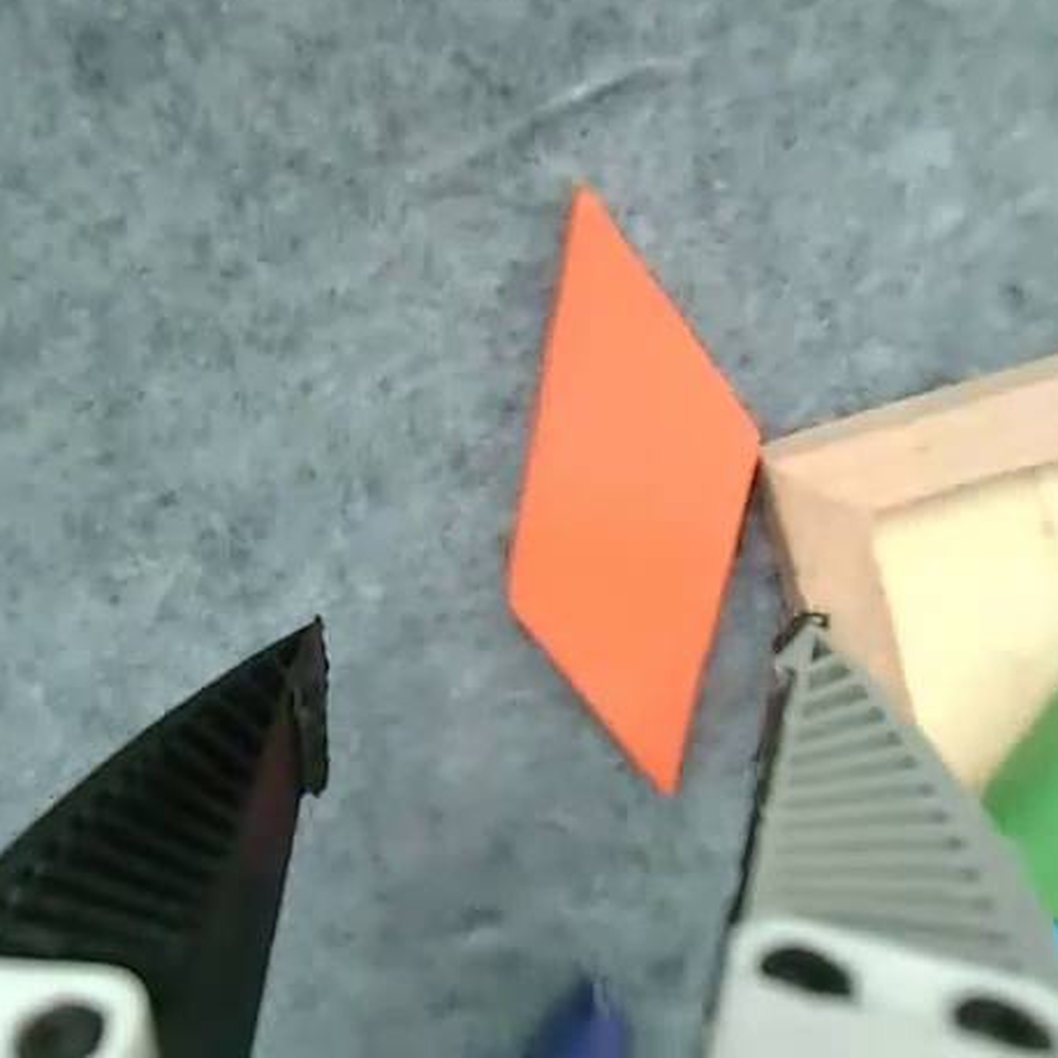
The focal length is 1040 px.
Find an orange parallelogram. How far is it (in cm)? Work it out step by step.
Pixel: (642, 466)
Endpoints: (526, 473), (741, 511)
Span in the image = √((741 − 526)² + (511 − 473)²) = 218 px
Real span ≈ 2.5 cm
Distance = focal length × real span ÷ span in the image = 1040 × 2.5 ÷ 218 = 11.9 cm
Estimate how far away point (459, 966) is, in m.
0.152
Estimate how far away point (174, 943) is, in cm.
8.2
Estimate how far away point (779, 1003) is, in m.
0.070
